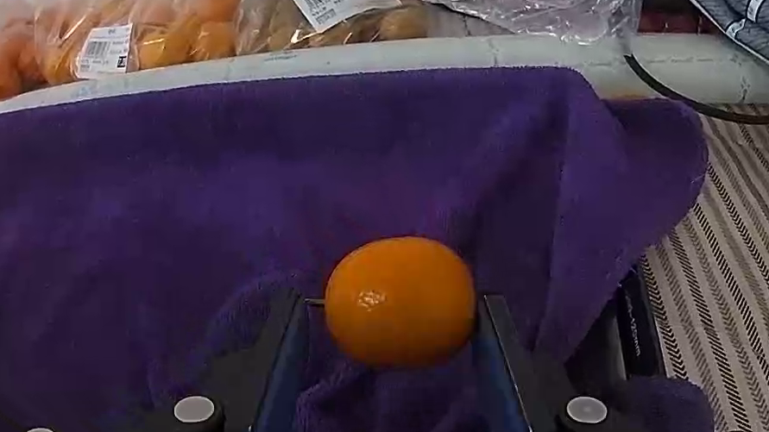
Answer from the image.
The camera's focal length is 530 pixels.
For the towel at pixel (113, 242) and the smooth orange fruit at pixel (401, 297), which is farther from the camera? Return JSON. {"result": "towel"}
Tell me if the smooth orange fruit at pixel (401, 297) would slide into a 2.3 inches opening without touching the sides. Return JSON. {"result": true}
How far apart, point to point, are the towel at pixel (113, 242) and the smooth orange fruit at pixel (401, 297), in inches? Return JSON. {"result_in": 6.0}
